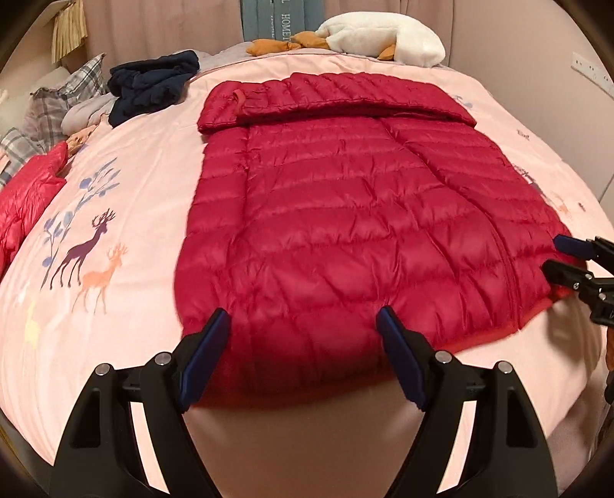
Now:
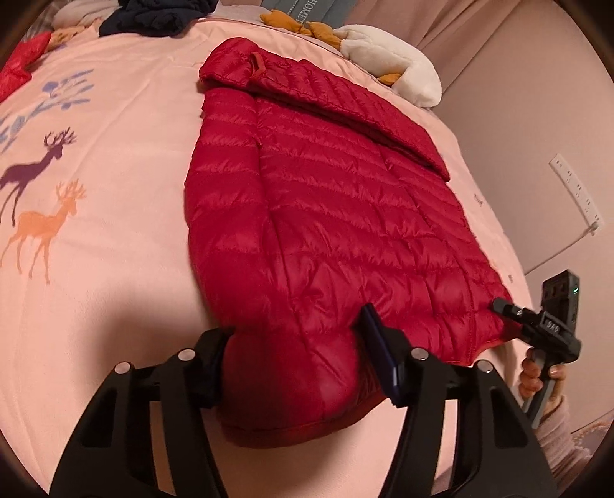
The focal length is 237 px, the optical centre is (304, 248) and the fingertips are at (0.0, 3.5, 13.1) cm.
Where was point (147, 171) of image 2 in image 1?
[168, 220]
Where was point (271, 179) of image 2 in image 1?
[252, 197]
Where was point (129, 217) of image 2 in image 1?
[158, 256]
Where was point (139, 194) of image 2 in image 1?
[164, 238]
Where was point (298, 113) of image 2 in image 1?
[287, 124]
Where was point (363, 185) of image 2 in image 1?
[351, 163]
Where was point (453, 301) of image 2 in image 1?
[476, 252]
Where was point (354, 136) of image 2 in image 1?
[349, 121]
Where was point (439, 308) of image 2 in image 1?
[460, 264]
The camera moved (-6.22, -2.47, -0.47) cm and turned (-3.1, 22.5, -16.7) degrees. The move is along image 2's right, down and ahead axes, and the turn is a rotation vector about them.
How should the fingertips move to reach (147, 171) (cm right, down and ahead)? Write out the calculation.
Match in image 1: (168, 220)
Lens distortion: significant, but it mostly cancels in the depth
Corrected for the turn = (168, 220) rotated by (3.1, -22.5, 16.7) degrees = (20, 121)
Shift in x = 20 − 147 = -127 px
Pixels from centre = 20 − 304 = -284 px
Depth = (focal length × move right − pixels from centre × move ahead) / shift = (237 × (-6.22) − (-284) × (-0.47)) / (-127) = (-1474.14 − 133.48) / (-127) = -1607.62 / (-127) = 12.7 cm
Right of the camera ≈ -10.6 cm
Down from the camera ≈ -5.2 cm
From the fingertips = (right, down, depth) − fingertips = (-10.6, -5.2, 12.7) − (0.0, 3.5, 13.1) = (-10.6, -8.7, -0.4) cm
Between the fingers? no
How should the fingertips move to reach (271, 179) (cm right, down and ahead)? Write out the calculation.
Match in image 1: (252, 197)
Lens distortion: small
Corrected for the turn = (252, 197) rotated by (3.1, -22.5, 16.7) degrees = (163, 143)
Shift in x = 163 − 271 = -108 px
Pixels from centre = 163 − 304 = -141 px
Depth = (focal length × move right − pixels from centre × move ahead) / shift = (237 × (-6.22) − (-141) × (-0.47)) / (-108) = (-1474.14 − 66.27) / (-108) = -1540.41 / (-108) = 14.3 cm
Right of the camera ≈ -2.1 cm
Down from the camera ≈ -4.4 cm
From the fingertips = (right, down, depth) − fingertips = (-2.1, -4.4, 14.3) − (0.0, 3.5, 13.1) = (-2.1, -7.9, 1.2) cm
Between the fingers? no
